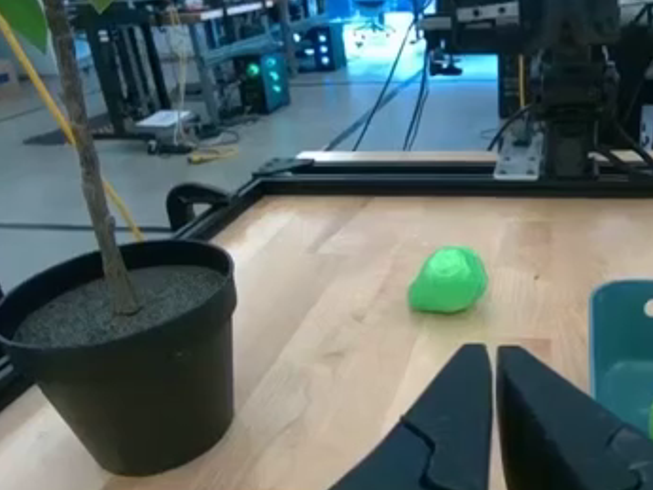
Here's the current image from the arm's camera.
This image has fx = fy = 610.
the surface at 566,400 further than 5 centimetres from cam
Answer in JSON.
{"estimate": true}

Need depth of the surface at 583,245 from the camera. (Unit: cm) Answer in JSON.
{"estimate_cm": 52.1}

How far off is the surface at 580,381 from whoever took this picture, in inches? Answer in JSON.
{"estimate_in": 14.1}

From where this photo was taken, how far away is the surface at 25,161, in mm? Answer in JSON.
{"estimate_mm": 4501}

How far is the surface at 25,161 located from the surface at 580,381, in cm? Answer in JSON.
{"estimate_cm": 469.2}

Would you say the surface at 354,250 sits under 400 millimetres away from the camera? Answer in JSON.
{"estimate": false}

